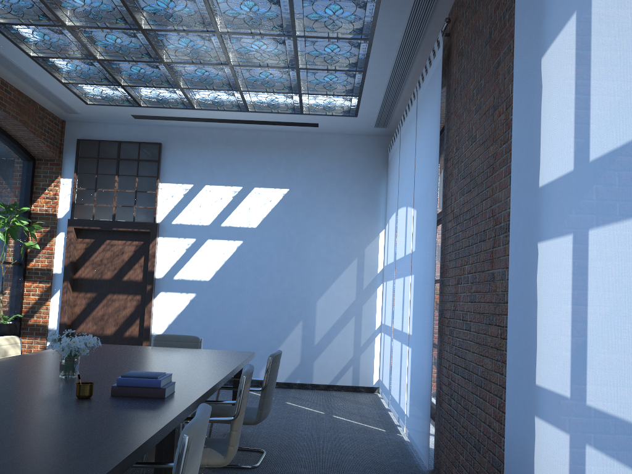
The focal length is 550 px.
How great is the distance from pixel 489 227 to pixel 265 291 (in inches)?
214

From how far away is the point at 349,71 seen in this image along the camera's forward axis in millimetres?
6288

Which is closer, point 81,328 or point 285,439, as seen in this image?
point 285,439

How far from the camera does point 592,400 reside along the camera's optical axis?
1.88m

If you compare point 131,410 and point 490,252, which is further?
point 490,252

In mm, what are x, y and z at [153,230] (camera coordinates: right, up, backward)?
(-2513, 438, -8451)

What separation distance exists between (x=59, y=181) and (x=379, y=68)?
540cm

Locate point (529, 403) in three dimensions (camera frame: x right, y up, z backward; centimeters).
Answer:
(95, -64, -243)

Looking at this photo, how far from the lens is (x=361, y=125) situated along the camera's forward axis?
26.8 feet

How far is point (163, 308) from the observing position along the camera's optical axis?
845 cm

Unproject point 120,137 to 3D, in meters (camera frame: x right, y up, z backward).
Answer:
(-3.09, 1.91, -8.65)

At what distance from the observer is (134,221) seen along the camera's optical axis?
8.48 m

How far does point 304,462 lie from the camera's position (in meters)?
4.64

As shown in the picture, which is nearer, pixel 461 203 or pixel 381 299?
pixel 461 203

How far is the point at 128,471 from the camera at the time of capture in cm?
420

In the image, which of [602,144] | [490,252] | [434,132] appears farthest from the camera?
[434,132]

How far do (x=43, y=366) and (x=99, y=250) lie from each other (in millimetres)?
4938

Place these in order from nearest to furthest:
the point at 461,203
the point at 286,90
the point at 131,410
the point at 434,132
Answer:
the point at 131,410, the point at 461,203, the point at 434,132, the point at 286,90

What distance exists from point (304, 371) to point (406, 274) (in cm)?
296

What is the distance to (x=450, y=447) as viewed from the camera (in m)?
4.11

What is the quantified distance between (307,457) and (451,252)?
2174mm

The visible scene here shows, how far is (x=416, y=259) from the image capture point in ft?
18.1

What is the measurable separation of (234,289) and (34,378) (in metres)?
5.07
